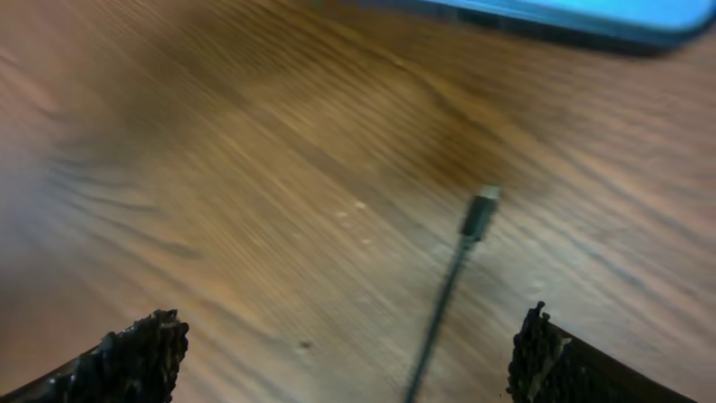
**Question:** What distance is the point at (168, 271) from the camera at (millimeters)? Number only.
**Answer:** 216

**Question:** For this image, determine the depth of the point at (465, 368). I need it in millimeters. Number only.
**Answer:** 161

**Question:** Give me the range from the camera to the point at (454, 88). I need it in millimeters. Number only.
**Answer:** 201

